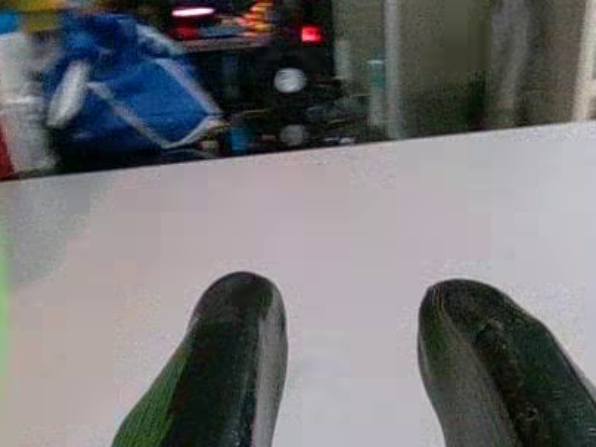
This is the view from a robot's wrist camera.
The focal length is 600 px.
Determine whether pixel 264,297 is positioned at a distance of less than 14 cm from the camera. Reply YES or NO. YES.
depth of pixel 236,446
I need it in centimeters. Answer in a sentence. Pixel 236,446 sits 5.9 cm from the camera.
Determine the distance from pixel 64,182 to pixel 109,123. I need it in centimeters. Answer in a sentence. The straight-line distance between pixel 64,182 and pixel 109,123 is 14.6 cm.
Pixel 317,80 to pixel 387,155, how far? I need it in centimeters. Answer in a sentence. The distance of pixel 317,80 from pixel 387,155 is about 38.1 cm.
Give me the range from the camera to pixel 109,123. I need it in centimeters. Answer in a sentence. From where the picture was taken, pixel 109,123 is about 96.6 cm away.
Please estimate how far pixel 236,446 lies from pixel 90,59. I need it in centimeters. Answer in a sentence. The Euclidean distance from pixel 236,446 to pixel 90,59 measures 101.3 cm.
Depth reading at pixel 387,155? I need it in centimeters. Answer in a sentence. In this image, the depth of pixel 387,155 is roughly 86.6 cm.
